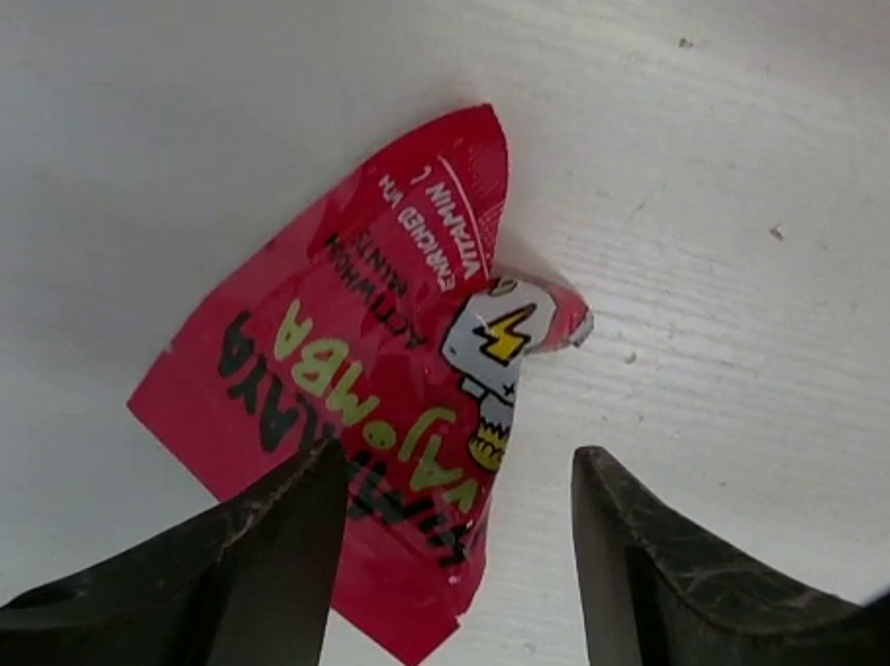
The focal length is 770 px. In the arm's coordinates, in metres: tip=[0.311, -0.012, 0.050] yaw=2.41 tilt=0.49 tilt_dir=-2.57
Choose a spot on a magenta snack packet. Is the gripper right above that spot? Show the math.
Magenta snack packet: at (351, 379)
Spot straight below the gripper: (454, 457)
Offset right in the picture ≈ -0.019 m
Offset up in the picture ≈ 0.014 m
Picture right, in the arm's axes = (cos(yaw), sin(yaw)) = (cos(2.41), sin(2.41)) = (-0.744, 0.668)
Picture up, in the arm's axes = (-sin(yaw), cos(yaw)) = (-0.668, -0.744)
Move = offset right × picture right + offset up × picture up = -0.019 × (-0.744, 0.668) + 0.014 × (-0.668, -0.744) = (0.005, -0.023) m
New position = tip + move = (0.311, -0.012) + (0.005, -0.023) = (0.316, -0.035) m
Distance to move = √(0.005² + (-0.023)²) = 0.024 m
Lined up (within 0.02 m)? 0.024 ≥ 0.02, so no
